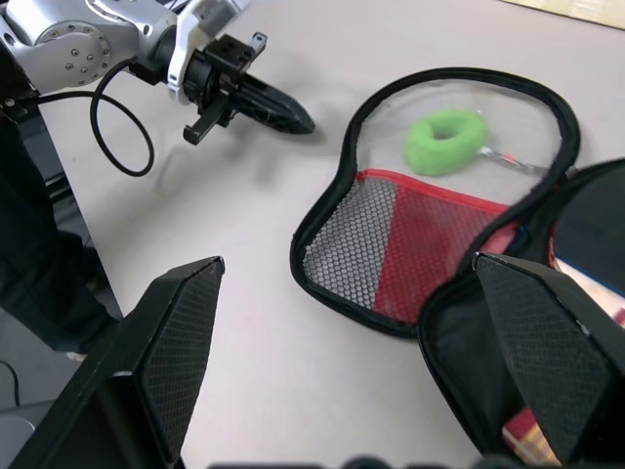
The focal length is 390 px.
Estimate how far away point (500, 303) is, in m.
0.09
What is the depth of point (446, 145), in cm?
31.0
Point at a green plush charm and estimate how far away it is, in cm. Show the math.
Pixel: (443, 142)
Opposite edges: (405, 143), (485, 143)
Apparent size = 485 - 405 = 80 px
Actual size: about 6.5 cm
Distance = focal length * actual size / apparent size = 390 * 6.5 / 80 = 31.7 cm
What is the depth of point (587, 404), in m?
0.06
